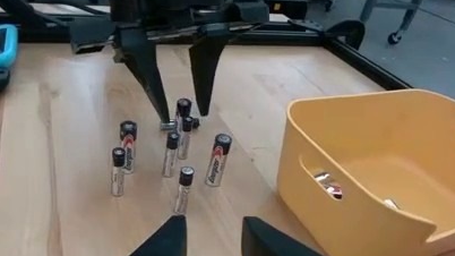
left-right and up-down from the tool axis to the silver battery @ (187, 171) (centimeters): 1 left and 5 down
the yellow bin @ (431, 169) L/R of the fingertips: right
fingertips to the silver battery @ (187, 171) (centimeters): 16
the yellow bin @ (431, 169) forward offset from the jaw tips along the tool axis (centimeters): 25
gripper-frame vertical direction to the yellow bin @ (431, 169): down
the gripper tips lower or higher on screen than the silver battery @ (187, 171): lower
